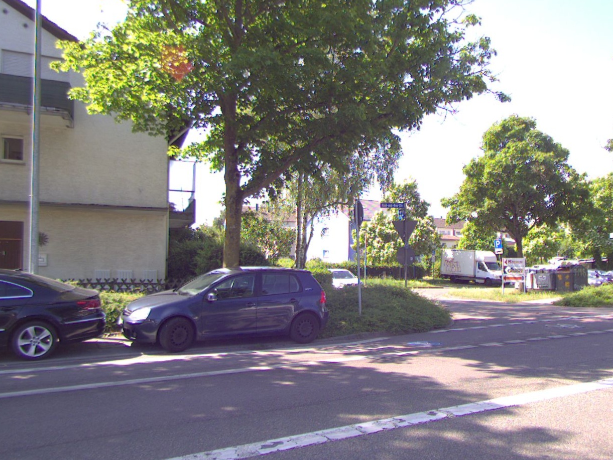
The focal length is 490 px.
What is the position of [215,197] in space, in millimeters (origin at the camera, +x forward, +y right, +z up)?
(14033, -2553, 885)

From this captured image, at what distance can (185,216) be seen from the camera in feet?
64.7

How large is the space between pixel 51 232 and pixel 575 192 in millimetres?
27648

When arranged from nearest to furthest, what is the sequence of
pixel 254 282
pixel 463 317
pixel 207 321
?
pixel 207 321 < pixel 254 282 < pixel 463 317

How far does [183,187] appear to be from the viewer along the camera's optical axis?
19684mm

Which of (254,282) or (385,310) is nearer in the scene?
(254,282)

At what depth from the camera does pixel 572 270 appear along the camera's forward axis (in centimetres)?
2978

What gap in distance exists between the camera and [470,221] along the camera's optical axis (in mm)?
30785

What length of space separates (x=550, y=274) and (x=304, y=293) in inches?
1017

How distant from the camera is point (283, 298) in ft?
32.2

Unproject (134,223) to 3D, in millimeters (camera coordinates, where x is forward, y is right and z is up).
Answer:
(17937, -6123, 229)

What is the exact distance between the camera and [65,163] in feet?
56.7

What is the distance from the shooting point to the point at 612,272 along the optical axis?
2118cm

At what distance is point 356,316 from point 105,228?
10.5m

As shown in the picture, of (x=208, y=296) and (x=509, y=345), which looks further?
(x=208, y=296)

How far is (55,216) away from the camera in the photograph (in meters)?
17.1

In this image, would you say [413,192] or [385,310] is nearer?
[385,310]

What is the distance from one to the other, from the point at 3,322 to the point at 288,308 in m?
4.79

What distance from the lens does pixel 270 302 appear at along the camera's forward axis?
31.8 feet

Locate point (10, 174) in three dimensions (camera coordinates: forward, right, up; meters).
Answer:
(16.74, -9.69, 1.73)

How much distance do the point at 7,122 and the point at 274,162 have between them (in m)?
10.1

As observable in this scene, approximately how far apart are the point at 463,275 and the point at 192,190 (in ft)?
105

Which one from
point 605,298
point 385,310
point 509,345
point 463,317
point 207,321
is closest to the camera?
point 509,345
